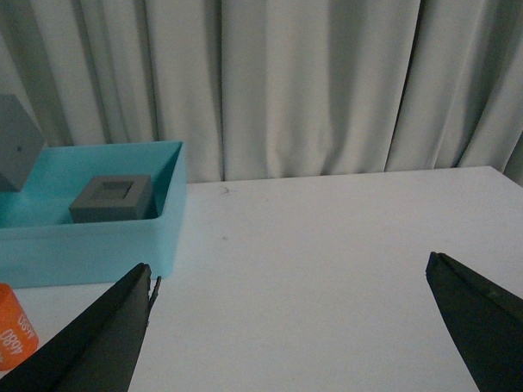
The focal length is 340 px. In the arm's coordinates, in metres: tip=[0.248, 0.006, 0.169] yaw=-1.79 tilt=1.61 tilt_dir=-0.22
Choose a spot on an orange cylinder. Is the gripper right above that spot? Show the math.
Orange cylinder: pixel (4, 338)
Where the gripper would land: below the picture
Offset right in the picture ~ -0.256 m
Offset up in the picture ~ 0.149 m
Picture right, in the arm's axes = (cos(yaw), sin(yaw)) = (cos(-1.79), sin(-1.79)) = (-0.217, -0.976)
Picture up, in the arm's axes = (-sin(yaw), cos(yaw)) = (0.976, -0.217)
Move = offset right * picture right + offset up * picture up = -0.256 * (-0.217, -0.976) + 0.149 * (0.976, -0.217) = (0.201, 0.218) m
New position = tip + move = (0.248, 0.006) + (0.201, 0.218) = (0.449, 0.224) m
Distance to move = sqrt(0.201**2 + 0.218**2) = 0.297 m
Lined up (within 0.02 m)? 0.297 >= 0.02, so no
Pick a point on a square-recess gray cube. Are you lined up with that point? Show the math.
Square-recess gray cube: pixel (112, 197)
Where the gripper would land: below the picture
Offset right in the picture ~ -0.208 m
Offset up in the picture ~ 0.344 m
Picture right, in the arm's axes = (cos(yaw), sin(yaw)) = (cos(-1.79), sin(-1.79)) = (-0.217, -0.976)
Picture up, in the arm's axes = (-sin(yaw), cos(yaw)) = (0.976, -0.217)
Move = offset right * picture right + offset up * picture up = -0.208 * (-0.217, -0.976) + 0.344 * (0.976, -0.217) = (0.381, 0.128) m
New position = tip + move = (0.248, 0.006) + (0.381, 0.128) = (0.629, 0.134) m
Distance to move = sqrt(0.381**2 + 0.128**2) = 0.402 m
Lined up (within 0.02 m)? 0.402 >= 0.02, so no
